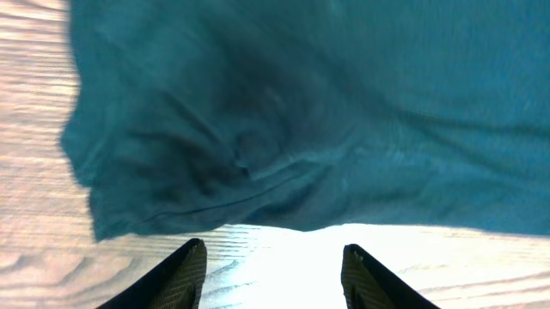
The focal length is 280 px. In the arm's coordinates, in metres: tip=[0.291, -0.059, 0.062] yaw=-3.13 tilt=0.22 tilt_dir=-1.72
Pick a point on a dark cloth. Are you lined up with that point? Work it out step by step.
Dark cloth: pixel (298, 115)
Spot straight below the gripper: (269, 182)
Error right in the picture ≈ 0.015 m
Error up in the picture ≈ 0.040 m
Picture right, in the arm's axes = (cos(yaw), sin(yaw)) = (cos(-3.13), sin(-3.13)) = (-1.000, -0.012)
Picture up, in the arm's axes = (-sin(yaw), cos(yaw)) = (0.012, -1.000)
Move = error right × picture right + error up × picture up = 0.015 × (-1.000, -0.012) + 0.040 × (0.012, -1.000) = (-0.015, -0.040) m
Target = tip + move = (0.291, -0.059) + (-0.015, -0.040) = (0.276, -0.099) m
Length of the move = √((-0.015)² + (-0.040)²) = 0.043 m
Lined up (within 0.02 m)? 0.043 ≥ 0.02, so no
